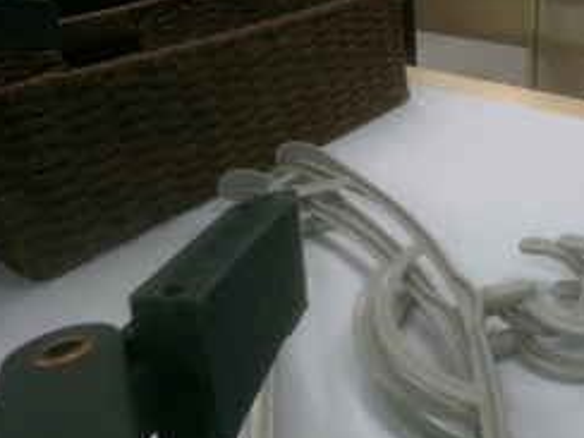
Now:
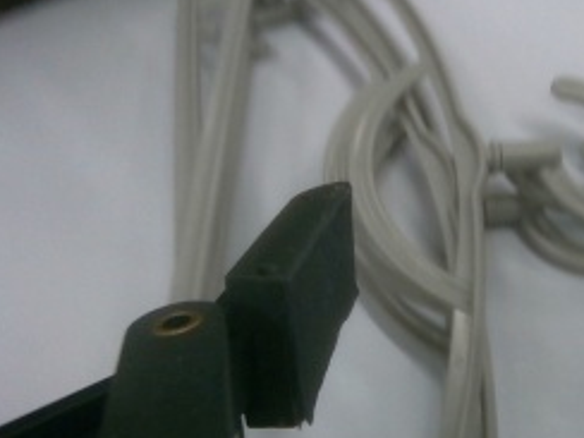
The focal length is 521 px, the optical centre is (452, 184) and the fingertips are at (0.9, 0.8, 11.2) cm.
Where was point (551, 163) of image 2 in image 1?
[531, 295]
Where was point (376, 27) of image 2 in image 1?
[378, 231]
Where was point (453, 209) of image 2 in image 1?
[464, 345]
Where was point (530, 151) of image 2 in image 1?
[513, 289]
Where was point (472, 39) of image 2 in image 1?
[452, 228]
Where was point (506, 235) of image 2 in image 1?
[509, 364]
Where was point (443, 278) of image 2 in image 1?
[464, 386]
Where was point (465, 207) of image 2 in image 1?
[473, 338]
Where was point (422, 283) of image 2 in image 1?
[446, 394]
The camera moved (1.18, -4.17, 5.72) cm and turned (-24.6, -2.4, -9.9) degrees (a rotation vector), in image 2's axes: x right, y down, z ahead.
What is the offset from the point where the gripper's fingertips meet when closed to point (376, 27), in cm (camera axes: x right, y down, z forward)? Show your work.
Match in image 1: (378, 231)
Lens distortion: small
With the camera's turn undone = (378, 231) rotated by (24.6, 2.4, 9.9) degrees = (409, -11)
Parallax in y = -11 - 27 = -38 px
Pixels from centre = -11 - 184 = -195 px
Depth = (focal length × move down - pixels from centre × move ahead) / parallax = (521 × (-4.17) - (-195) × 5.72) / (-38) = (-2172.57 - (-1115.4)) / (-38) = -1057.17 / (-38) = 27.8 cm
Right of the camera = (x - centre x) × depth / focal length = (376 - 452) × 27.8 / 521 = -4.1 cm
Down from the camera = (y - centre y) × depth / focal length = (27 - 184) × 27.8 / 521 = -8.4 cm
Offset = (right, down, depth) - fingertips = (-4.1, -8.4, 27.8) - (0.9, 0.8, 11.2) = (-5.0, -9.2, 16.6) cm
Would closing now pinch that exact spot? no
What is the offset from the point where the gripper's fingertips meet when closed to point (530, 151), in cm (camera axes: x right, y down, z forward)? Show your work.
Match in image 1: (513, 289)
Lens distortion: small
With the camera's turn undone = (513, 289) rotated by (24.6, 2.4, 9.9) degrees = (536, 74)
Parallax in y = 74 - 151 = -77 px
Pixels from centre = 74 - 184 = -110 px
Depth = (focal length × move down - pixels from centre × move ahead) / parallax = (521 × (-4.17) - (-110) × 5.72) / (-77) = (-2172.57 - (-629.2)) / (-77) = -1543.37 / (-77) = 20.0 cm
Right of the camera = (x - centre x) × depth / focal length = (530 - 452) × 20.0 / 521 = 3.0 cm
Down from the camera = (y - centre y) × depth / focal length = (151 - 184) × 20.0 / 521 = -1.3 cm
Offset = (right, down, depth) - fingertips = (3.0, -1.3, 20.0) - (0.9, 0.8, 11.2) = (2.1, -2.1, 8.8) cm
Would closing now pinch that exact spot? no
